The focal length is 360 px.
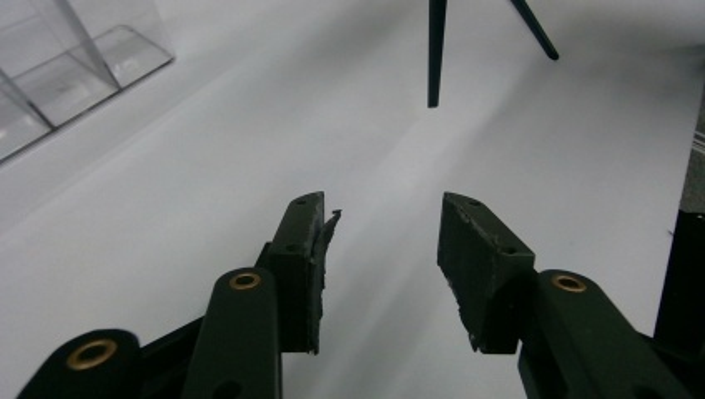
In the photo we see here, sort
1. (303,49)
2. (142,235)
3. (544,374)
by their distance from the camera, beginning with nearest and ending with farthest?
1. (544,374)
2. (142,235)
3. (303,49)

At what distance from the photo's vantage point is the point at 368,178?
0.20 metres

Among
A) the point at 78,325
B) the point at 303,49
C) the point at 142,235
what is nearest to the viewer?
the point at 78,325

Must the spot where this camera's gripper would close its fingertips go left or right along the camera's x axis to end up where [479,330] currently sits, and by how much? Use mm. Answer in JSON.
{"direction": "right", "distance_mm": 18}

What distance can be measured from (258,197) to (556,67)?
230mm

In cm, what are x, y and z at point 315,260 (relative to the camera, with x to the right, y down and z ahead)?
(-0.8, 1.3, 8.0)

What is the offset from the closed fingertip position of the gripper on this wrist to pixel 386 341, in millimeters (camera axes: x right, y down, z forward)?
(5, 55, 44)

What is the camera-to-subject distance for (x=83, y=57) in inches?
7.59

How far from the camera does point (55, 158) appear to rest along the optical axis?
0.639ft

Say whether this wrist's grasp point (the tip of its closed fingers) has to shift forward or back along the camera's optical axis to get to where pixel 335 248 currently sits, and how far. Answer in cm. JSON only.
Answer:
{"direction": "forward", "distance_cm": 6.5}

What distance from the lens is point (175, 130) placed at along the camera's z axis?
20.9cm

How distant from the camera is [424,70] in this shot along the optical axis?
24.9 centimetres

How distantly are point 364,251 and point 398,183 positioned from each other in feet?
0.15

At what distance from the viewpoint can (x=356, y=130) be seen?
21.8 centimetres

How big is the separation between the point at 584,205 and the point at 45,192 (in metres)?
0.29

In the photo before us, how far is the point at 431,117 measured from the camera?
227 mm

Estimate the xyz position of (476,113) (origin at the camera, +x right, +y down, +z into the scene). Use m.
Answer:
(0.079, -0.055, 0.232)

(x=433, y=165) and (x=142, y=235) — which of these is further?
(x=433, y=165)

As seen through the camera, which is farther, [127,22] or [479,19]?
[479,19]

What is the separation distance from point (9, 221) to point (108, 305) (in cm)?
7.2

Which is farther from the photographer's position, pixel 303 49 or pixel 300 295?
pixel 303 49

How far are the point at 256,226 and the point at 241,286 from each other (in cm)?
11.6

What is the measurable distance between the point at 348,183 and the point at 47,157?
165 millimetres

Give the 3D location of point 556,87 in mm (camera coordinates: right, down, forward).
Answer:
(141, -78, 249)

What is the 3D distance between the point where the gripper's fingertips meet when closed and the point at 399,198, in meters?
0.08

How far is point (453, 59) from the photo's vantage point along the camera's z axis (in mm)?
257

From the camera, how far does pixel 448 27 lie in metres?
0.28
